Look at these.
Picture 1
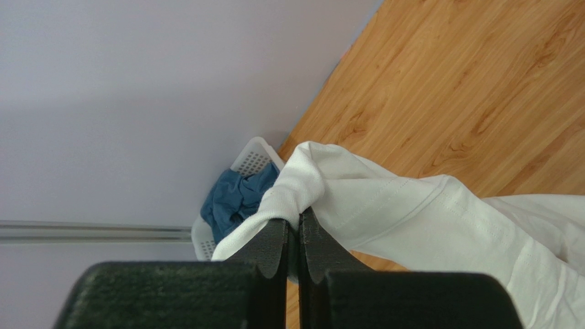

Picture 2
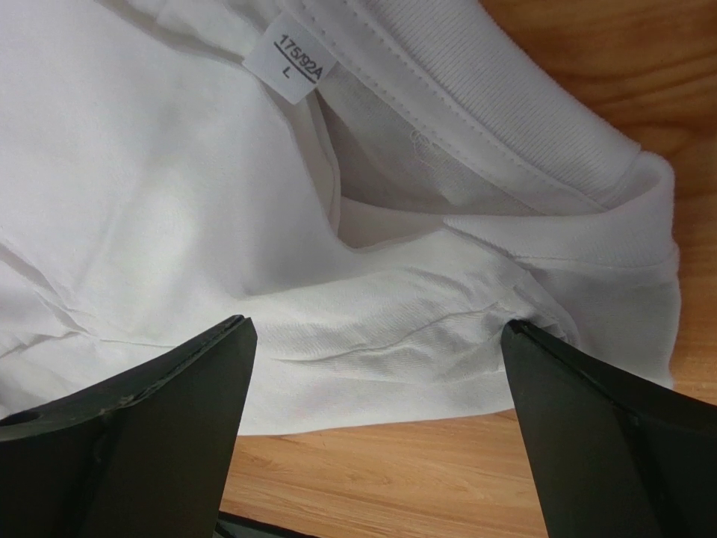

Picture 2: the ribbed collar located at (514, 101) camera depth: 0.097 m
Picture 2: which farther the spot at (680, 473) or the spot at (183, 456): The spot at (183, 456)
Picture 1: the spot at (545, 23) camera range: 0.445 m
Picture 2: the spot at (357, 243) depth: 0.143 m
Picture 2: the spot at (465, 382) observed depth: 0.170 m
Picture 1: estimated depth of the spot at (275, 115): 0.708 m
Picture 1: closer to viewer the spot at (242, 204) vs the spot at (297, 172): The spot at (297, 172)
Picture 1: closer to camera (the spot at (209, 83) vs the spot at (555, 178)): The spot at (555, 178)
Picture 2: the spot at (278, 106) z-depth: 0.118 m
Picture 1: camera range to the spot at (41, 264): 0.556 m
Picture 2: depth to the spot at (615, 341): 0.131 m
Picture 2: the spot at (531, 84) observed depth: 0.094 m
